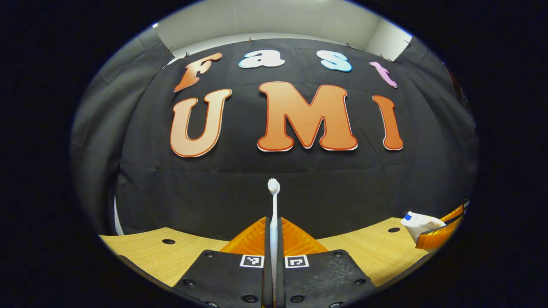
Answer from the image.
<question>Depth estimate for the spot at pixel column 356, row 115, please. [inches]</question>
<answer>Depth: 19.8 in.</answer>
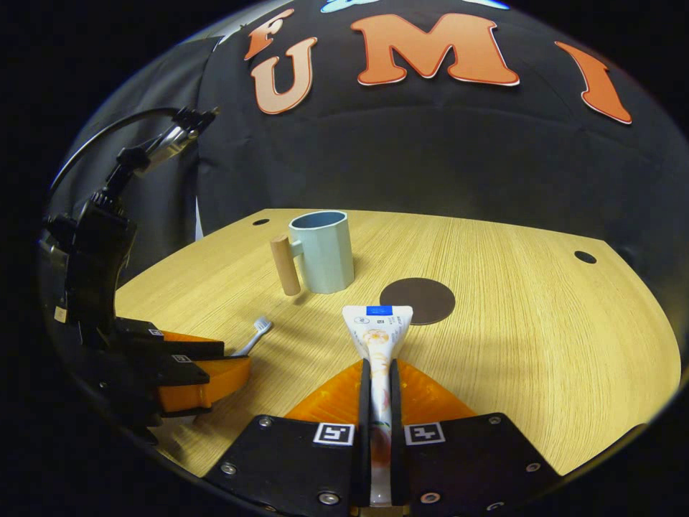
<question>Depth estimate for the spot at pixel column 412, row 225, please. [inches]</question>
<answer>Depth: 18.1 in.</answer>
